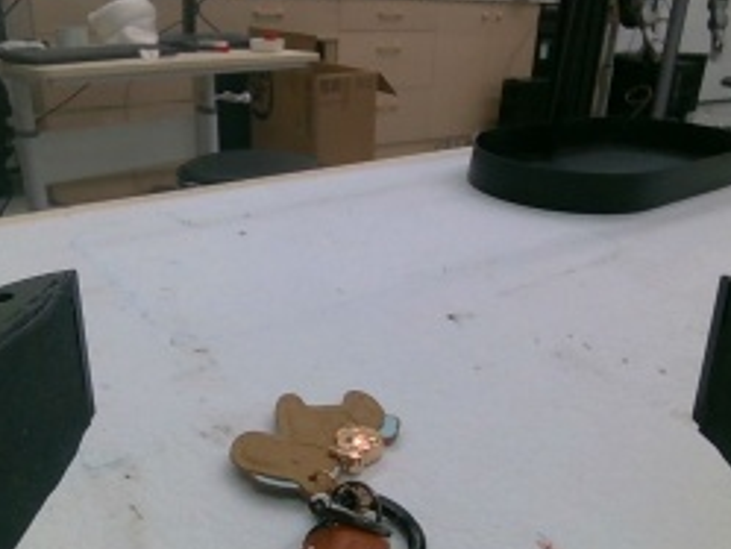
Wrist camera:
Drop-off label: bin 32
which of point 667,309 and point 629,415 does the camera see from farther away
point 667,309
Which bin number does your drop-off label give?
Bin 32
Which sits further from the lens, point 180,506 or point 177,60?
point 177,60
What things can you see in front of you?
A keychain with charms, a tray, a table, a cardboard box, cabinets, a stool and gripper fingers.
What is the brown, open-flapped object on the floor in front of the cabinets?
It is a cardboard box.
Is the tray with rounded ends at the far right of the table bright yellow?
No, that tray is black.
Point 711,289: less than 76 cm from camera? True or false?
true
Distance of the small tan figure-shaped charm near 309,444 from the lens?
19.6 cm
